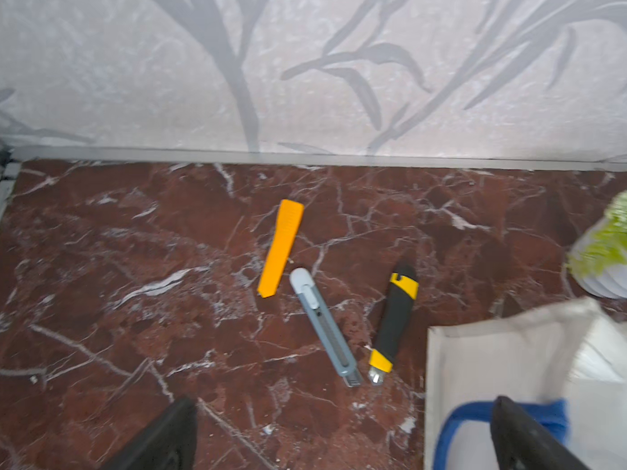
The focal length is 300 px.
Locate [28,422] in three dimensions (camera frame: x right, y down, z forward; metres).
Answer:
(-0.317, 0.198, 0.373)

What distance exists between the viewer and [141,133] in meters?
0.507

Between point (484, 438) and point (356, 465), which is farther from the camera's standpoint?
point (356, 465)

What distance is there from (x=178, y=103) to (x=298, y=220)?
229 millimetres

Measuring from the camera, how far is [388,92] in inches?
17.06

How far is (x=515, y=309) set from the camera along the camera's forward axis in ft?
1.385

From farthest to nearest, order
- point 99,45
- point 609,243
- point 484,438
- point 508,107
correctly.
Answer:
point 508,107 > point 99,45 > point 609,243 > point 484,438

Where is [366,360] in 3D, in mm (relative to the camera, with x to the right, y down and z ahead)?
(73, 157, 395)

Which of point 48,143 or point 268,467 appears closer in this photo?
point 268,467

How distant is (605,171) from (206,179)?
0.727m

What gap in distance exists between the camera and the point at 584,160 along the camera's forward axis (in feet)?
1.820

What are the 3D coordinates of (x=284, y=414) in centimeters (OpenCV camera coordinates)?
(-3.3, 20.7, 37.2)

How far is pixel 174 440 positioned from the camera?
3.43 inches

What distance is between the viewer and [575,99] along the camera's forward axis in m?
0.435

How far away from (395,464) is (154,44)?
549mm

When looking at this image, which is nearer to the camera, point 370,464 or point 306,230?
point 370,464

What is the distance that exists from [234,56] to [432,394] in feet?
1.552

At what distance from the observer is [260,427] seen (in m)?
0.367

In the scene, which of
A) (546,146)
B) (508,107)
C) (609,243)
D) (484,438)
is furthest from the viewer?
(546,146)

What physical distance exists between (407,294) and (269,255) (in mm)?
202

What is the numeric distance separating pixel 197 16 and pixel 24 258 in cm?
37.2

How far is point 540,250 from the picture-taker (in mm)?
459

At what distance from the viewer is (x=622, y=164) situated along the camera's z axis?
1.764 ft
